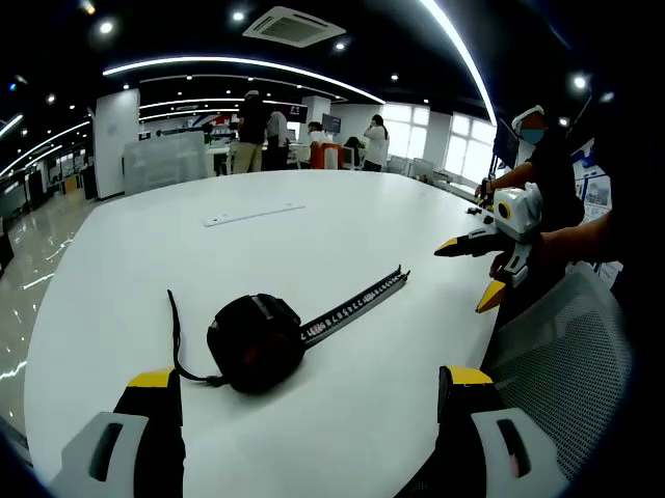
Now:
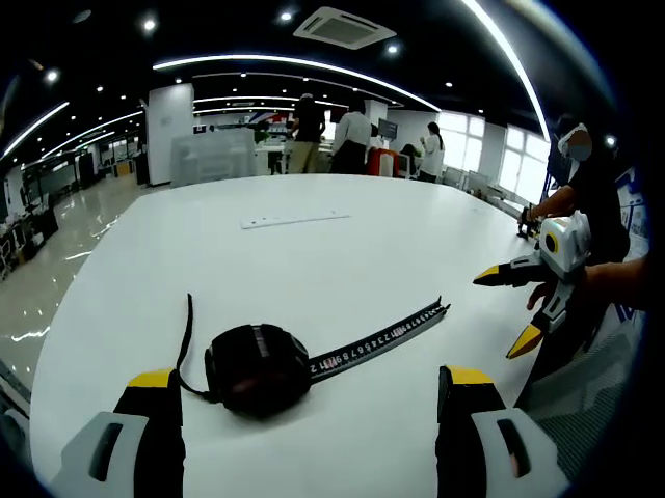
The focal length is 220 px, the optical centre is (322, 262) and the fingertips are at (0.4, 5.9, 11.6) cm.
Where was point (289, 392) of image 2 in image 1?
[288, 358]
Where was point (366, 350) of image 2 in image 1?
[344, 315]
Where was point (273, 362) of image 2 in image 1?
[276, 324]
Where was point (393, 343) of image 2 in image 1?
[366, 307]
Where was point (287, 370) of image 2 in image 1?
[287, 333]
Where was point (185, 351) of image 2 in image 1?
[178, 344]
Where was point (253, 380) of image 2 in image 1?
[257, 349]
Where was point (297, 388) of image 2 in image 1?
[296, 354]
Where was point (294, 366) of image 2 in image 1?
[293, 328]
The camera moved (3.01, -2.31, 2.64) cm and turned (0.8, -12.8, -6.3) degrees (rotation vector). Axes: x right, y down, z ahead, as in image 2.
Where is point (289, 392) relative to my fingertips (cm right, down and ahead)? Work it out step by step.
Same point in image 1: (288, 358)
Lens distortion: large, but it has little effect on this depth
With the camera's turn undone = (288, 358) rotated by (-0.8, 12.8, 6.3) degrees = (327, 359)
Shift in x = 327 - 289 = 38 px
Pixels from centre = 327 - 322 = 5 px
Depth = (focal length · move right - pixels from centre · move ahead) / shift = (220 · 3.01 - 5 · 2.64) / 38 = (662.2 - 13.2) / 38 = 649 / 38 = 17.1 cm
Right of the camera ≈ -3.0 cm
Down from the camera ≈ 11.7 cm
From the fingertips = (right, down, depth) - fingertips = (-3.0, 11.7, 17.1) - (0.4, 5.9, 11.6) = (-3.4, 5.8, 5.5) cm
Between the fingers? no
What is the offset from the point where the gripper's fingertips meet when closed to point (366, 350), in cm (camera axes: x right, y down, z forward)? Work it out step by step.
Same point in image 1: (344, 315)
Lens distortion: too large to triangulate
Depth by eye ≈ 23.2 cm
Right of the camera ≈ 4.9 cm
Down from the camera ≈ 9.9 cm
From the fingertips = (right, down, depth) - fingertips = (4.9, 9.9, 23.2) - (0.4, 5.9, 11.6) = (4.5, 4.0, 11.6) cm
Between the fingers? no
